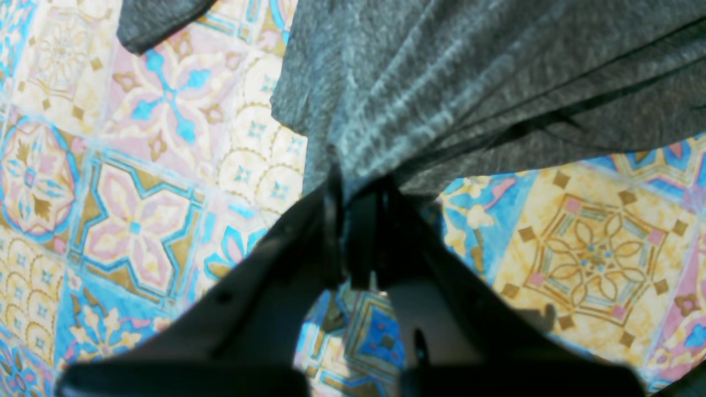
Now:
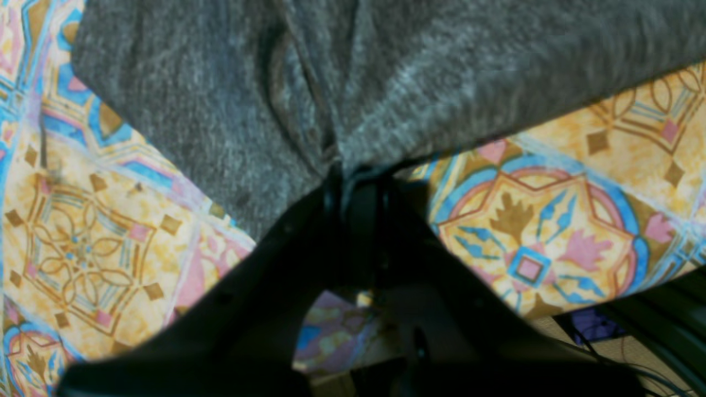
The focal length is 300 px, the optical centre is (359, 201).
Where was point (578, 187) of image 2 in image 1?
hidden
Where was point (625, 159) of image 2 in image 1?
[584, 331]
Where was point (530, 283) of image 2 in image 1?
out of view
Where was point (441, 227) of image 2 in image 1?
hidden
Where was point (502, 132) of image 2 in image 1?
hidden
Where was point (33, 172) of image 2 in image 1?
hidden
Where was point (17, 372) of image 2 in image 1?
out of view
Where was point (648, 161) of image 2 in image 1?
[600, 332]
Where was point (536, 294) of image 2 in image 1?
out of view
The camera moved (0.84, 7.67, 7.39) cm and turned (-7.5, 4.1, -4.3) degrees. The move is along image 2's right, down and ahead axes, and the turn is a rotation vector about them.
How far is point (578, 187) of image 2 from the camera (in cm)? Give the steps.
Same point in image 1: hidden, so can't triangulate
Estimated depth ≈ 11.8 cm
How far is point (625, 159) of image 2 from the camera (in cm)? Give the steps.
Same point in image 1: (584, 331)
Lens distortion: small
Corrected for the turn = (584, 331) rotated by (7.5, -4.1, 4.3) degrees = (535, 296)
Disparity in y = 296 - 159 = 137 px
Pixels from centre = 296 - 201 = 95 px
Depth = (focal length · move down - pixels from centre · move ahead) / disparity = (300 · 7.67 - 95 · 7.39) / 137 = (2301 - 702.05) / 137 = 1598.95 / 137 = 11.7 cm
